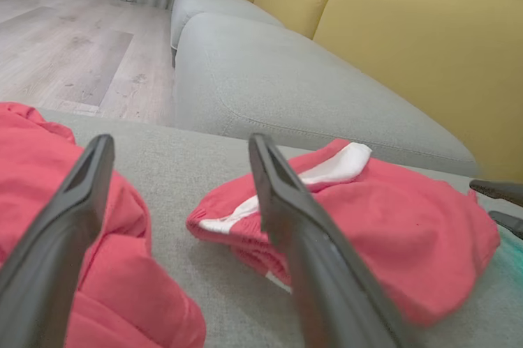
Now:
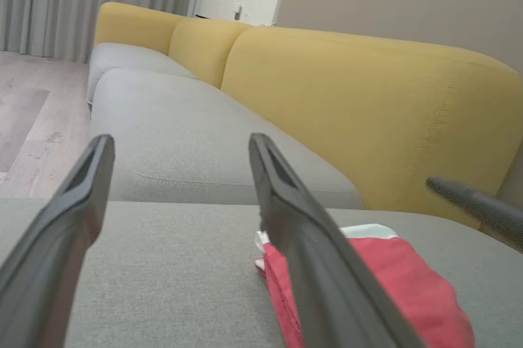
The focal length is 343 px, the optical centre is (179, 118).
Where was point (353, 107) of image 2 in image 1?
[484, 68]
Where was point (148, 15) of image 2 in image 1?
out of view
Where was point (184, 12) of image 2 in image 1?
out of view
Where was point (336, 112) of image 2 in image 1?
[460, 72]
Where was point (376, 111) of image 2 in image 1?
[515, 74]
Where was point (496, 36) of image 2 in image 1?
out of view
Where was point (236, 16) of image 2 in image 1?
out of view
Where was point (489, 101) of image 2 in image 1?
out of view
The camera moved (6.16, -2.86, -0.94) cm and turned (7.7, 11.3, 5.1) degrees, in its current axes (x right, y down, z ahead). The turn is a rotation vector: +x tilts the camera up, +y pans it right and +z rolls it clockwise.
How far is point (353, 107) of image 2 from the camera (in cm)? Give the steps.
Match in image 1: (484, 68)
Lens distortion: too large to triangulate
Estimated depth ≈ 87.6 cm
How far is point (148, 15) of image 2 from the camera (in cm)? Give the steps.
Match in image 1: out of view, so can't triangulate
Estimated depth ≈ 275.3 cm
